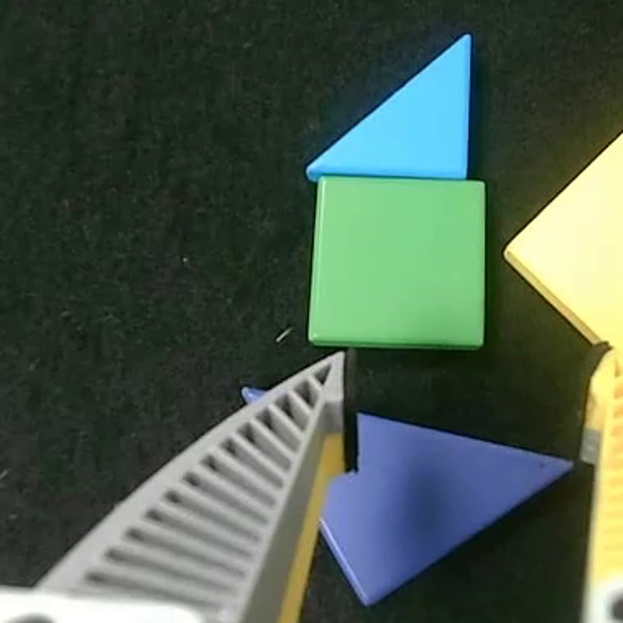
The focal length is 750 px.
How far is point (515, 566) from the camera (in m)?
0.151
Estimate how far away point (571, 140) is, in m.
0.173
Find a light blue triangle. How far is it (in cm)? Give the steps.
Location: (415, 135)
Edge pixels: (384, 101), (448, 178)
Apparent size = √((448 - 384)² + (178 - 101)²) = 100 px
Actual size ≈ 2.3 cm
Depth = focal length × actual size / apparent size = 750 × 2.3 / 100 = 17.2 cm
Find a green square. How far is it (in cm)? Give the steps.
Location: (400, 258)
Edge pixels: (313, 260), (484, 265)
Apparent size = √((484 - 313)² + (265 - 260)²) = 171 px
Actual size ≈ 3.5 cm
Depth = focal length × actual size / apparent size = 750 × 3.5 / 171 = 15.4 cm
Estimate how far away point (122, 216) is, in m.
0.172
